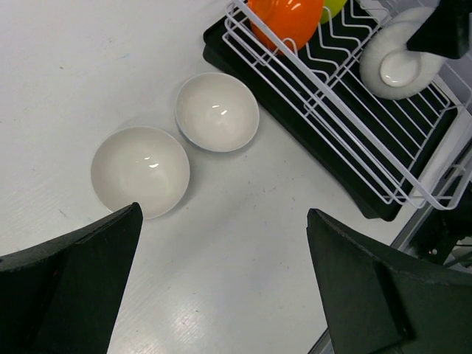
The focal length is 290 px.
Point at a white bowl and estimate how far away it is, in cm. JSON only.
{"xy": [140, 165], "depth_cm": 39.1}
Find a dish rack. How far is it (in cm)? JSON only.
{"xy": [391, 125], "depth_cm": 48.5}
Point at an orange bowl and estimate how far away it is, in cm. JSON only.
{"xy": [292, 18], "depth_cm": 36.1}
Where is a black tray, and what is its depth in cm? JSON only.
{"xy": [218, 54], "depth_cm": 43.3}
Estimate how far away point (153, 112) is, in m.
0.431
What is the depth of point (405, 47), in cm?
40.5
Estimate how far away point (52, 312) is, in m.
0.078
